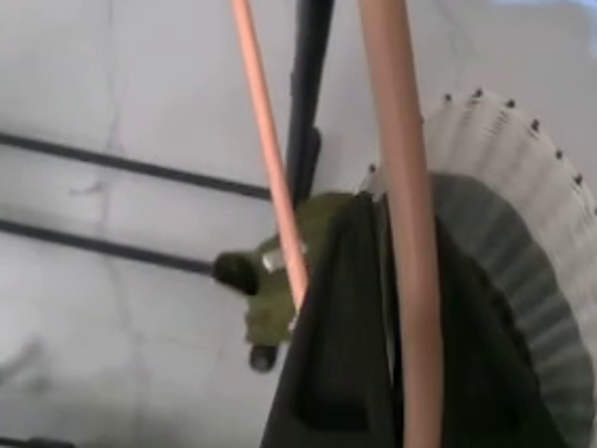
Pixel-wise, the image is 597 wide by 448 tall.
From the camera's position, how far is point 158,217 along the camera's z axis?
111.7cm

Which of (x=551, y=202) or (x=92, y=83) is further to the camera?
(x=92, y=83)

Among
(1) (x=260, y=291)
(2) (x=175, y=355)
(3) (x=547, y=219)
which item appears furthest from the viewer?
(2) (x=175, y=355)

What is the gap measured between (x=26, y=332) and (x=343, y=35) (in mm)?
724

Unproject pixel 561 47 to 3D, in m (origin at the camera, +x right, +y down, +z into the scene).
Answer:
(0.478, -0.320, 1.232)

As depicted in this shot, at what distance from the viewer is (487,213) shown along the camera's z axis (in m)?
0.875

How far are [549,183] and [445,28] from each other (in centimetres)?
58.6

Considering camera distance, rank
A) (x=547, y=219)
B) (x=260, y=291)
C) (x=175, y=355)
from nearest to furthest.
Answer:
(x=260, y=291)
(x=547, y=219)
(x=175, y=355)

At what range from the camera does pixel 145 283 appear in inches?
42.83

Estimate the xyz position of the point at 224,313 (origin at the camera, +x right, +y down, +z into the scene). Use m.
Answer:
(-0.115, 0.140, 1.081)

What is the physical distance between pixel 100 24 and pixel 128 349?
1.862 ft

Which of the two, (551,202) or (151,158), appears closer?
(551,202)

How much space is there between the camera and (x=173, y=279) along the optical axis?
1.092 m

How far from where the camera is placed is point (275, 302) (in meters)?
0.631

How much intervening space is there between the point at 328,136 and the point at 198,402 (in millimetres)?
480

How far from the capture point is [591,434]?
764 mm

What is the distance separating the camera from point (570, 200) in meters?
0.718

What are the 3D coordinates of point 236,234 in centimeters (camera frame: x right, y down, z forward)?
(-9.8, 1.7, 111.3)

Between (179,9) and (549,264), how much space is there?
78.5cm

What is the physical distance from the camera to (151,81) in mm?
1187

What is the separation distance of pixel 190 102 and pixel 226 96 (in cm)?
6.2

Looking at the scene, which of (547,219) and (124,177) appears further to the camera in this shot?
(124,177)

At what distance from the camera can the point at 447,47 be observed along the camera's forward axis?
1225 mm
